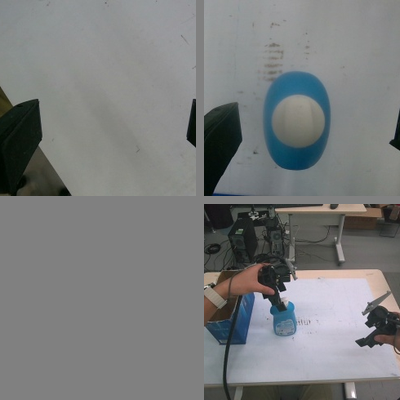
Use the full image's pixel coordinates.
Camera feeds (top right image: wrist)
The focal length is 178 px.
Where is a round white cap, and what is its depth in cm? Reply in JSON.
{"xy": [298, 122], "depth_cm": 10.1}
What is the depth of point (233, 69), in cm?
29.0
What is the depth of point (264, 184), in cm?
29.7
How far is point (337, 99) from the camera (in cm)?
29.9
